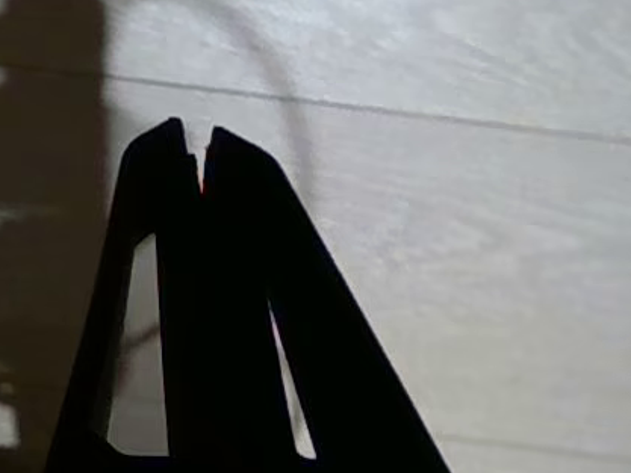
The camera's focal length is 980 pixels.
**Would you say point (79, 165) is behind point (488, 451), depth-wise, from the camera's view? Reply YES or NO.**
NO

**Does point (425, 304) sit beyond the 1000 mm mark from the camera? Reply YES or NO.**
NO

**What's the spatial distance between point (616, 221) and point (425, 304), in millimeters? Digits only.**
111

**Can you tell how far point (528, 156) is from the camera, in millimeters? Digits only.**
549

